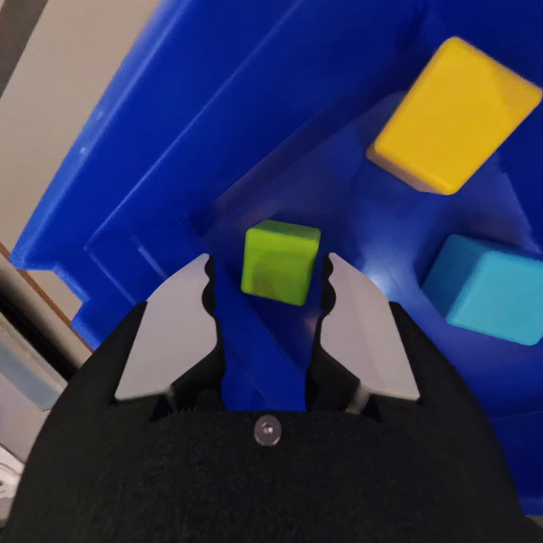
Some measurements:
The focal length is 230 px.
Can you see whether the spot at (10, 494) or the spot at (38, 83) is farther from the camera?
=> the spot at (10, 494)
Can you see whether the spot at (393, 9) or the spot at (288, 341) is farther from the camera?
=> the spot at (288, 341)
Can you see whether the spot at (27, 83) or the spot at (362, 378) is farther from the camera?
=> the spot at (27, 83)
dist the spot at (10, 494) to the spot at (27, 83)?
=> 90.0 cm
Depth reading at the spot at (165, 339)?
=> 7.4 cm
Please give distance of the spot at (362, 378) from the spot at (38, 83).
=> 28.8 cm
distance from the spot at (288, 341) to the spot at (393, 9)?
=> 20.1 cm
